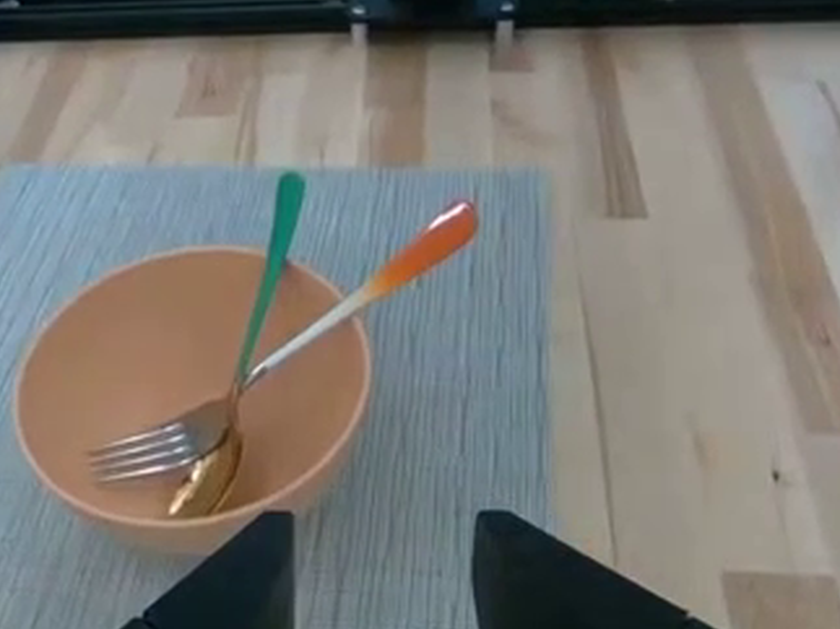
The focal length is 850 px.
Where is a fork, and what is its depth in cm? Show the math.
Position in the image: (165, 448)
Opposite edges: (105, 482), (477, 228)
Span in the image = √((477 − 105)² + (482 − 228)²) = 450 px
Actual span ≈ 19.3 cm
Distance from the camera = focal length × actual span ÷ span in the image = 850 × 19.3 ÷ 450 = 36.5 cm
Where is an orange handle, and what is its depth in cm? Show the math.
Position in the image: (448, 232)
Opposite edges: (380, 295), (474, 209)
Span in the image = √((474 − 380)² + (295 − 209)²) = 127 px
Actual span ≈ 5.1 cm
Distance from the camera = focal length × actual span ÷ span in the image = 850 × 5.1 ÷ 127 = 34.1 cm
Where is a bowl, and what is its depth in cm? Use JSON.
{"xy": [131, 357], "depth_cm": 39.8}
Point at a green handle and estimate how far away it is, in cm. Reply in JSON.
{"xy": [269, 279], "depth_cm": 38.0}
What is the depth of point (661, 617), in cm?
7.5
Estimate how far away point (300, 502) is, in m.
0.326
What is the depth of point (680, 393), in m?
0.410
